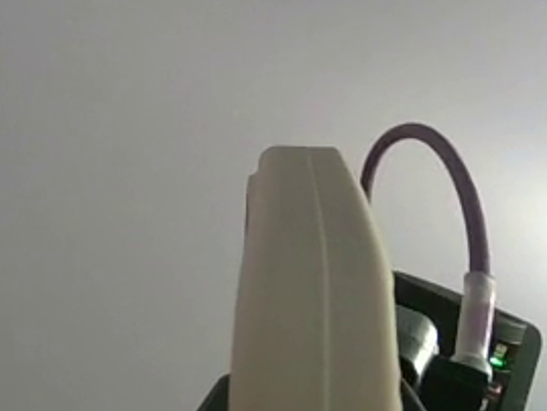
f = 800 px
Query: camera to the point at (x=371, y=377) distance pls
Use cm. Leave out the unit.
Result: 7.1
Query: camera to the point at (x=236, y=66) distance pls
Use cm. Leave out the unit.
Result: 76.5
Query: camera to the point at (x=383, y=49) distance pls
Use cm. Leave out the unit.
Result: 78.9
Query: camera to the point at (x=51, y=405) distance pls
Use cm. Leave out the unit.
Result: 71.7
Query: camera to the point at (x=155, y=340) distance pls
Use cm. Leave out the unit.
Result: 73.7
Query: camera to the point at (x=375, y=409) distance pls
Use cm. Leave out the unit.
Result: 6.9
